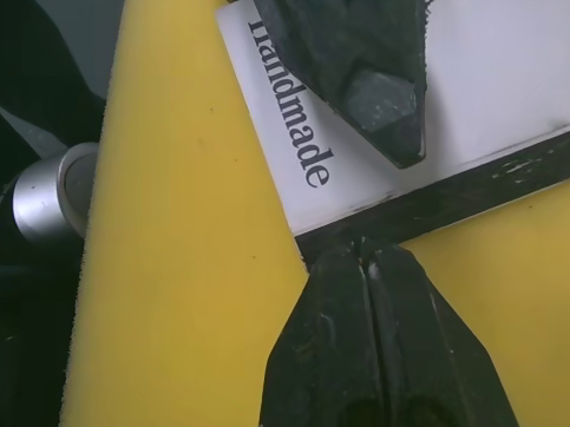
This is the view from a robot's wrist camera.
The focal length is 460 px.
Q1. Is pixel [314, 2] at less than 0.06 metres from the camera?
A1. no

Q2. does the camera sit more than 0.2 metres from pixel [348, 72]
A2. no

Q3. How far is pixel [48, 189] from me, looking through this camera? Round it.
A3. The depth is 0.31 metres.

Q4. What depth does the camera see pixel [163, 369] at? Round it.
A4. It's about 0.11 metres away.

Q5. Please give distance of pixel [348, 72] from pixel [110, 111]. Round it.
A5. It comes to 0.10 metres.

Q6. Pixel [492, 50]: less than 0.044 metres from camera?
A6. no

Q7. Can you tell how far pixel [151, 65] is from the camera? Round it.
A7. 0.16 metres from the camera.

Q8. Give the depth of pixel [110, 111] relative to the camera. Round it.
A8. Pixel [110, 111] sits about 0.16 metres away.

